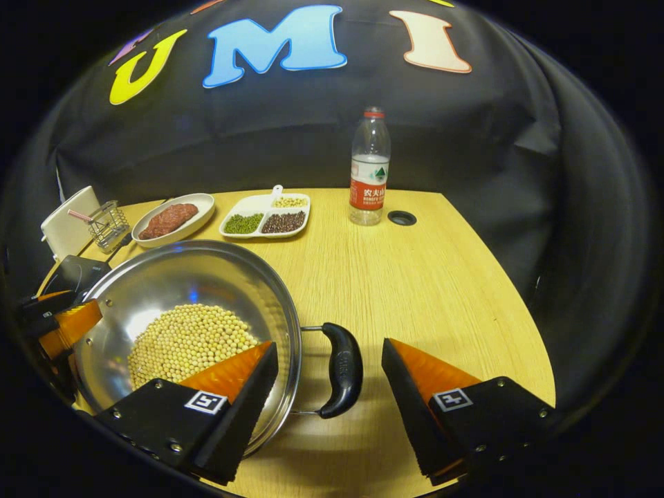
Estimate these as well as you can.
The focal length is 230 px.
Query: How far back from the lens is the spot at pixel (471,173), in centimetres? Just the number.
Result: 46
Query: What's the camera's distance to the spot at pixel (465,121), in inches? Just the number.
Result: 15
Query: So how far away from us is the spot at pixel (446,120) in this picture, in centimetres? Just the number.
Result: 39
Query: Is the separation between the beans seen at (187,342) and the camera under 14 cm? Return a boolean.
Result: False
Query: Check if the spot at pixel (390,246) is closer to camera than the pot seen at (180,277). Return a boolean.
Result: False
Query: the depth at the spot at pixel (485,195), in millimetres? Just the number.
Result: 475
